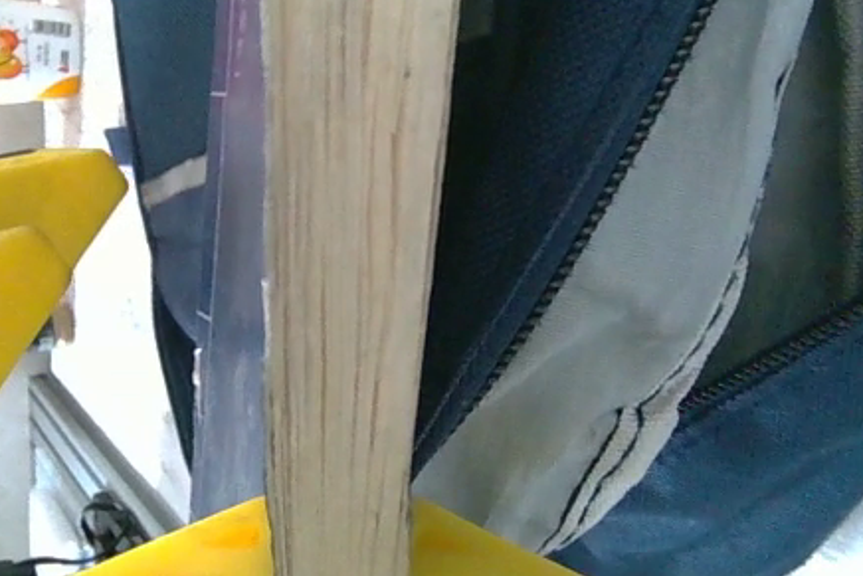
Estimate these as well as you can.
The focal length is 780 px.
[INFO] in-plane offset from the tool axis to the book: right 0.1 inches and up 2.2 inches
